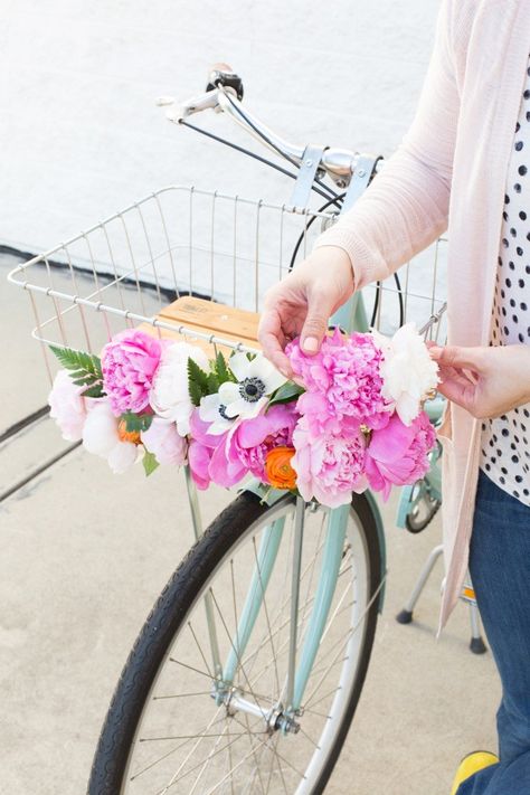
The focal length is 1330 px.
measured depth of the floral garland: 1.39 metres
